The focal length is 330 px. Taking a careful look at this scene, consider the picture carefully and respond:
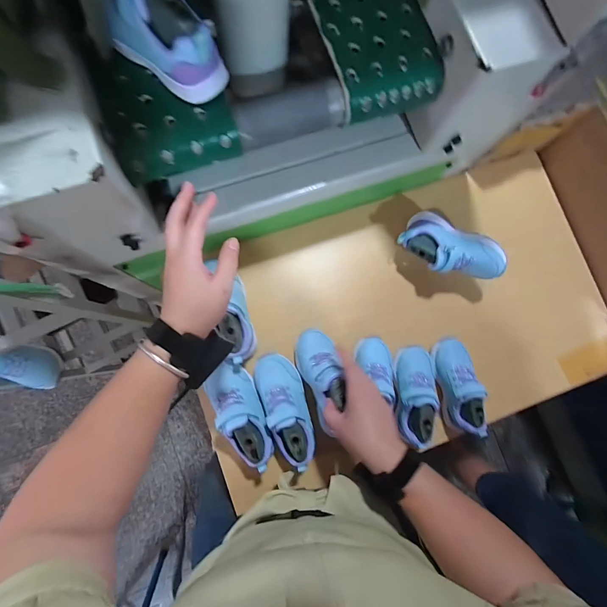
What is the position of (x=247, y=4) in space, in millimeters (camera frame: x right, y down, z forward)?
(-64, -341, 379)

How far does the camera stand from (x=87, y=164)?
0.32 meters

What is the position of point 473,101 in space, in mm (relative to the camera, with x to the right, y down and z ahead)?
(223, -265, 435)

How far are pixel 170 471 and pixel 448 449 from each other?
3.389 feet

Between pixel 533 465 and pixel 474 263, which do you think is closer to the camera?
pixel 474 263

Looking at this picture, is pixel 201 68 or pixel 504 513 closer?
pixel 201 68

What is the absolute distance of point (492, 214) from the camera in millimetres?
768

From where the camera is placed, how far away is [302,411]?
540mm

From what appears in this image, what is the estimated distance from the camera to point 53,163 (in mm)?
312

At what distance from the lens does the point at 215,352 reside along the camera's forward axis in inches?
15.50

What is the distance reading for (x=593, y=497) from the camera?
3.963 feet

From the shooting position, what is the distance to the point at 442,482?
39.7 centimetres

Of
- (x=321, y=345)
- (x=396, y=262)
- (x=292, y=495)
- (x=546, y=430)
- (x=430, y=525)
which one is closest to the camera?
(x=430, y=525)

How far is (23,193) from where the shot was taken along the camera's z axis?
0.31 metres

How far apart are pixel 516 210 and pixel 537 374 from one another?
0.36m

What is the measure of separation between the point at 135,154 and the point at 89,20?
0.12 meters

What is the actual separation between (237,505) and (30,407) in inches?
46.52

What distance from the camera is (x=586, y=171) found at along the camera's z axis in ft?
2.15

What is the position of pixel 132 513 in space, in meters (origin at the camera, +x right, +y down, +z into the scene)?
(-0.632, 0.775, 1.223)

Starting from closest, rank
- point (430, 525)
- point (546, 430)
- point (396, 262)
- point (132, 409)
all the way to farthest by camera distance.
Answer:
1. point (132, 409)
2. point (430, 525)
3. point (396, 262)
4. point (546, 430)

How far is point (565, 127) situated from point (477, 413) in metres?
0.59

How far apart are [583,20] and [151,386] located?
603 millimetres

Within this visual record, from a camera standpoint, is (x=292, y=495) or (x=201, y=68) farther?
(x=292, y=495)
